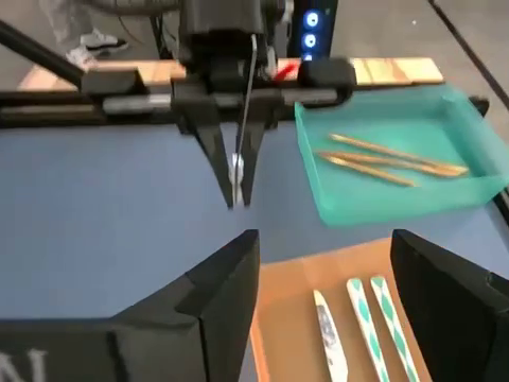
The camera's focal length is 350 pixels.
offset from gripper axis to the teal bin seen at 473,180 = right: 7.6 inches, down: 3.0 inches
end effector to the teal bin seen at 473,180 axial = 11.4 inches
